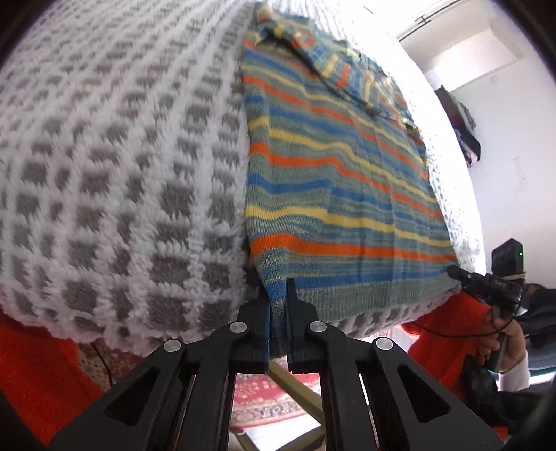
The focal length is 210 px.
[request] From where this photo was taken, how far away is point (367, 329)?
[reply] 17.7 cm
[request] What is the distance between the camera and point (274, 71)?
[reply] 19.3 cm
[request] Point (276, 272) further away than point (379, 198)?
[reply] no
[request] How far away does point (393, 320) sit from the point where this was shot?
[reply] 19.0 cm
